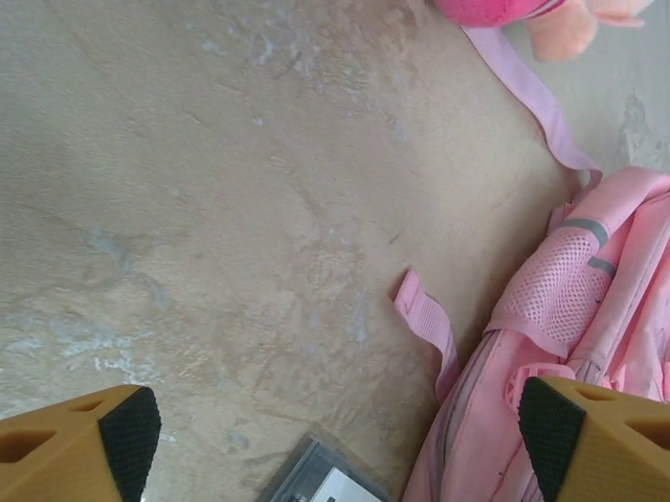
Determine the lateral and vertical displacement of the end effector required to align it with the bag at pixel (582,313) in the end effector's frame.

Aligning the claw with the bag at pixel (582,313) in the end effector's frame takes 15.9 cm right and 7.9 cm down.

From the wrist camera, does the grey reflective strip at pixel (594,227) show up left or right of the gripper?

Confirmed: right.

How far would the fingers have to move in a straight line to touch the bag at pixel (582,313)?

I'd put it at 23.0 cm.

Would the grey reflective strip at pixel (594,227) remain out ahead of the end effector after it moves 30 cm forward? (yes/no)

No.

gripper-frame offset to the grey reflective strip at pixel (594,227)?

Move the gripper 16.9 cm right, 3.1 cm down and 17.4 cm forward.

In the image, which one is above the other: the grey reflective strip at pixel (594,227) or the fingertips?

In the image, the grey reflective strip at pixel (594,227) is above the fingertips.

